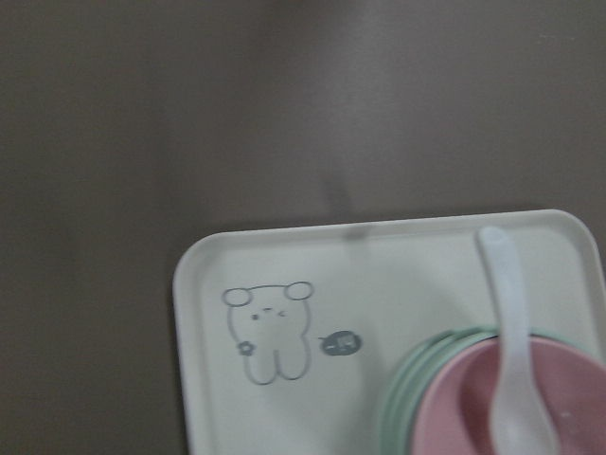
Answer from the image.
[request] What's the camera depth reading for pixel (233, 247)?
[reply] About 297 mm.
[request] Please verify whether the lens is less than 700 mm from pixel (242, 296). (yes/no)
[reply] Yes.
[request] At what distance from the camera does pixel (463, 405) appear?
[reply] About 263 mm.
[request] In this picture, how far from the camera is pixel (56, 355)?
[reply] About 270 mm.
